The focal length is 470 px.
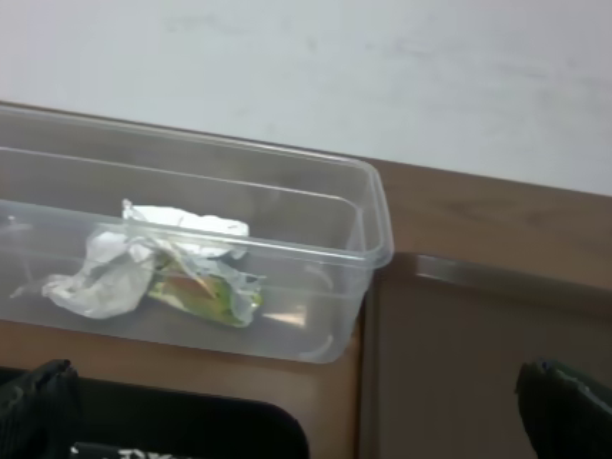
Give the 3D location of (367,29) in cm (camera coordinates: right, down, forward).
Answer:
(7.1, -23.4, 53.6)

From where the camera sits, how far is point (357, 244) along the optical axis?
1.095 feet

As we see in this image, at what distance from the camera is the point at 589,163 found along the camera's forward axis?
607mm

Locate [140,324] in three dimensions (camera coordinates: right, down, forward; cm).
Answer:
(-10.5, 6.0, 29.4)

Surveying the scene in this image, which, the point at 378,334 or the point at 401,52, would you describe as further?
the point at 401,52

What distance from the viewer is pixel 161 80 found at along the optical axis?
586mm

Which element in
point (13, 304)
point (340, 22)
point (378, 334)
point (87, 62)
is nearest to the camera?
point (13, 304)

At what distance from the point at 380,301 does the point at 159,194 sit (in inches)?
7.81

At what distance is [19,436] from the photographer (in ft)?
0.259

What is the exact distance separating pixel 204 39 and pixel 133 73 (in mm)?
106

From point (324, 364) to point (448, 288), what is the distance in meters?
0.148

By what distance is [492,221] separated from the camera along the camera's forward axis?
523 millimetres

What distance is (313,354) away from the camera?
304 mm

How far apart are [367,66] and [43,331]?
0.445m

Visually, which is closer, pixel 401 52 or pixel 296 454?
pixel 296 454

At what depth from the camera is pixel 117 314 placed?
29.0 centimetres

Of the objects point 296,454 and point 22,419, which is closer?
point 22,419

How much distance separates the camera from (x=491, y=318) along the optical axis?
1.233 feet

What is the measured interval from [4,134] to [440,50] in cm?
45.8

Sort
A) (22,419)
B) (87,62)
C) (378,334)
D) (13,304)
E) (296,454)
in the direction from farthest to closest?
1. (87,62)
2. (378,334)
3. (13,304)
4. (296,454)
5. (22,419)

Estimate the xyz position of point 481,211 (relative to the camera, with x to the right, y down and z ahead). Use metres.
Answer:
(0.203, -0.021, 0.539)

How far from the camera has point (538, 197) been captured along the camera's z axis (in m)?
0.590

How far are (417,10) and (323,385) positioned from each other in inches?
16.97
